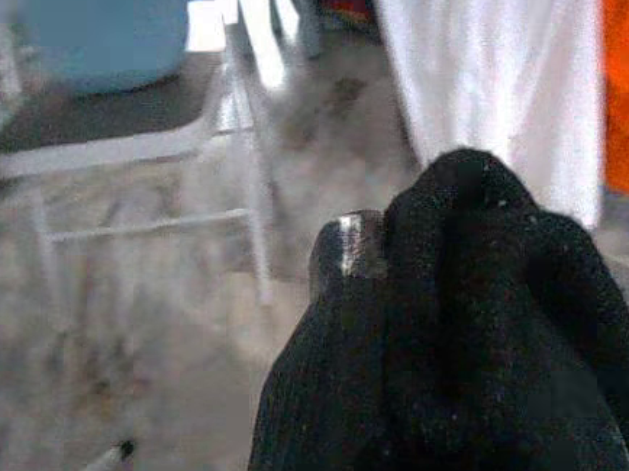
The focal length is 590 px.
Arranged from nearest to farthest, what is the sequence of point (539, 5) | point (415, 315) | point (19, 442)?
1. point (415, 315)
2. point (539, 5)
3. point (19, 442)

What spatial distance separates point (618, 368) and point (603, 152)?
0.926 meters

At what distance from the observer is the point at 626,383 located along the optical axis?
0.247 ft

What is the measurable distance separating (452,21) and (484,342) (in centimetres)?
84.8

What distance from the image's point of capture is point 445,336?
6.5 centimetres

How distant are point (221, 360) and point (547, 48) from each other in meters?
0.736

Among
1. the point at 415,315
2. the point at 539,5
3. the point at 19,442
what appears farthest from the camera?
the point at 19,442

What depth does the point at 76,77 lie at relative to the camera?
3.314 ft

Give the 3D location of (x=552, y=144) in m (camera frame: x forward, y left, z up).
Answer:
(0.850, -0.358, 0.137)

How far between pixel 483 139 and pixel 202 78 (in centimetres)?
49.4

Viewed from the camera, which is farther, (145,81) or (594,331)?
(145,81)

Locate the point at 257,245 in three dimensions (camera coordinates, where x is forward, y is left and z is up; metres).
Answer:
(1.117, 0.105, -0.019)

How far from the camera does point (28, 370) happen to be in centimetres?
111.2

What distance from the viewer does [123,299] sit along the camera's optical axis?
3.979ft

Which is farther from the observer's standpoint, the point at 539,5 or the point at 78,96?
the point at 78,96

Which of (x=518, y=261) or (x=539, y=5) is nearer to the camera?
(x=518, y=261)

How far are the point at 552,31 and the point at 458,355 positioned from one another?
2.690 ft

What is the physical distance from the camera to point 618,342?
2.94 inches

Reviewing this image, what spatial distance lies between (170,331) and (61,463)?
271 millimetres

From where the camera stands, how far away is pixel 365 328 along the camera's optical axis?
6.6 centimetres

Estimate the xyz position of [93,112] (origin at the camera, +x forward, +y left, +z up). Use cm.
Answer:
(98.3, 35.7, 20.1)

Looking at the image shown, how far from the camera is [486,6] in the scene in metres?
0.793

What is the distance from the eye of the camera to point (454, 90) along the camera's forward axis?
35.04 inches
